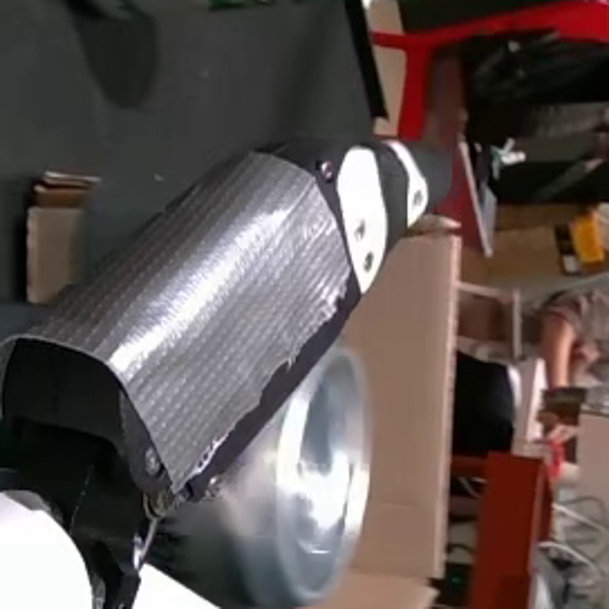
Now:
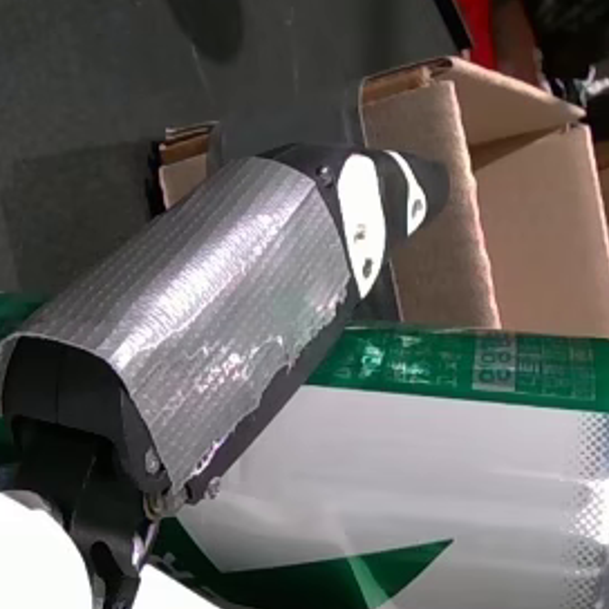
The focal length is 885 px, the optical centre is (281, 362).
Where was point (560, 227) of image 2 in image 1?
[414, 321]
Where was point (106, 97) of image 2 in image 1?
out of view
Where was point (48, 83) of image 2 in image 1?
out of view
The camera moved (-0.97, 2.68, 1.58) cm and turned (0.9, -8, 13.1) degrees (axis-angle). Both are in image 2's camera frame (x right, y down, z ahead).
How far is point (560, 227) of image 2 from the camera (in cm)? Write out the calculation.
In image 1: (414, 321)
Lens distortion: small
With the camera's turn undone = (414, 321) rotated by (-0.9, 8, -13.1) degrees = (531, 289)
Disparity in y = 289 - 227 = 62 px
Pixels from centre = 289 - 362 = -73 px
Depth = (focal length · move down - pixels from centre · move ahead) / disparity = (885 · 2.68 - (-73) · 1.58) / 62 = (2371.8 - (-115.34)) / 62 = 2487.14 / 62 = 40.1 cm
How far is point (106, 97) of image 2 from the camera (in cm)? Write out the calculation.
In image 1: out of view, so can't triangulate
Estimated depth ≈ 23.5 cm
